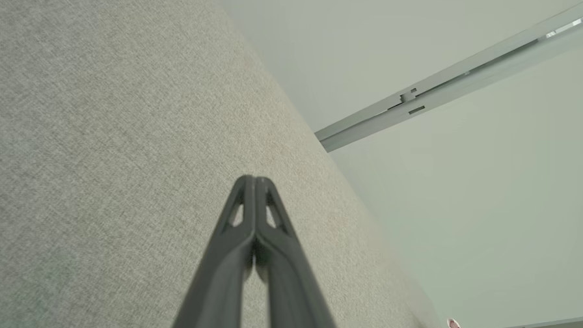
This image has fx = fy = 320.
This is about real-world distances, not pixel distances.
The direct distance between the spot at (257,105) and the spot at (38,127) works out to 21 cm.
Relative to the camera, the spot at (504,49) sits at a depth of 65 cm.
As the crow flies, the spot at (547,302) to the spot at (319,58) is 105 cm.
